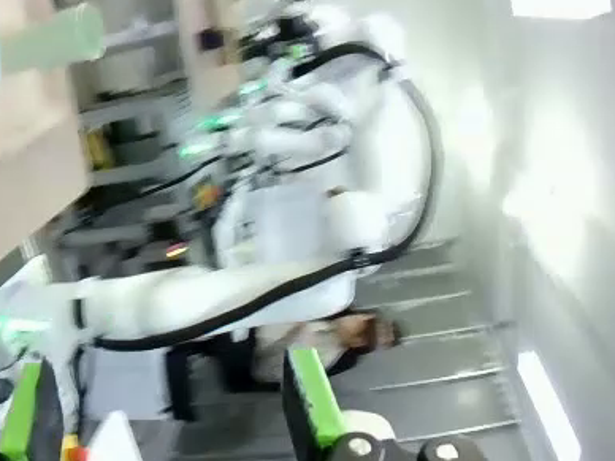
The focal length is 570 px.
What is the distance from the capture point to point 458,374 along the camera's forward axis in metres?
4.129

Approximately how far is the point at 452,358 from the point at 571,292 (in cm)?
148.6

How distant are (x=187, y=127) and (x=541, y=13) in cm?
209.4

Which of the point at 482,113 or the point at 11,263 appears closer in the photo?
the point at 11,263

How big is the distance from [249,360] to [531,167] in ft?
7.086

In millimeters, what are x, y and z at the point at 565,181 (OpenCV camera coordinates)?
(1454, -254, 3016)

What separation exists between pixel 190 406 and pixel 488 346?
8.655ft

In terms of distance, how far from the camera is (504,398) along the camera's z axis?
3851mm

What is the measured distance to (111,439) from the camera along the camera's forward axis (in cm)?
119.7

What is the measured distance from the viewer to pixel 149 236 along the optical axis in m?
2.542

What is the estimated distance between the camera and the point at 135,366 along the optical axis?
246.3cm

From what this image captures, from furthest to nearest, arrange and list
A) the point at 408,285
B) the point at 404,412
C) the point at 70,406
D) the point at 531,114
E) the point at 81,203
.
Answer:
the point at 408,285
the point at 404,412
the point at 531,114
the point at 81,203
the point at 70,406

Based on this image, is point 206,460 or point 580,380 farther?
point 206,460

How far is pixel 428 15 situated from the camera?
17.023 ft

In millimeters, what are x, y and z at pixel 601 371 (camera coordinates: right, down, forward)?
(1492, 709, 2589)

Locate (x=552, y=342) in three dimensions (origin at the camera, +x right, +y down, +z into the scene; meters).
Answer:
(1.507, 0.688, 3.272)

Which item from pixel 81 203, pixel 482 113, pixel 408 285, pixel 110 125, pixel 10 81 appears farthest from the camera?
pixel 408 285

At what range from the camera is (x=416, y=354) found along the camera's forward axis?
437.5cm

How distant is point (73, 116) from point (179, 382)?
1787 millimetres

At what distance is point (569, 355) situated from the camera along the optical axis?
299.2 cm

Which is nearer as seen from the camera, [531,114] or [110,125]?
[110,125]

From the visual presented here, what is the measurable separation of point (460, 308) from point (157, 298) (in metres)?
4.178

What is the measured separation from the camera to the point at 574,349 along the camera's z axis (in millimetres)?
2945
